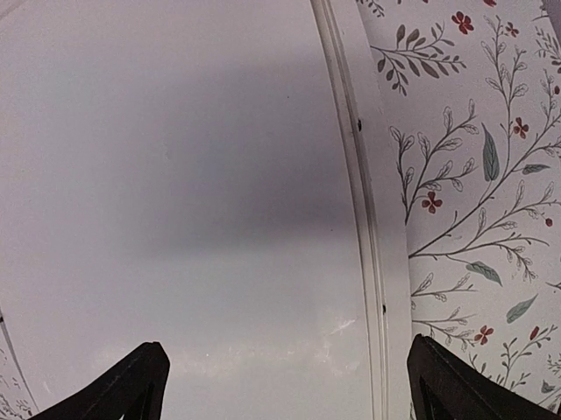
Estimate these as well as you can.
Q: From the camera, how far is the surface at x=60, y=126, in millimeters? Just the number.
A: 164
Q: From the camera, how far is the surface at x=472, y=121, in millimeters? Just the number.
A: 150
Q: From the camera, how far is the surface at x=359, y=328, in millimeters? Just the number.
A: 160
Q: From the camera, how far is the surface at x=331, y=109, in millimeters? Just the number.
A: 155
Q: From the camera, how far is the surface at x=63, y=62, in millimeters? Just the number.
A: 162
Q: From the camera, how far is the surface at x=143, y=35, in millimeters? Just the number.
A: 158
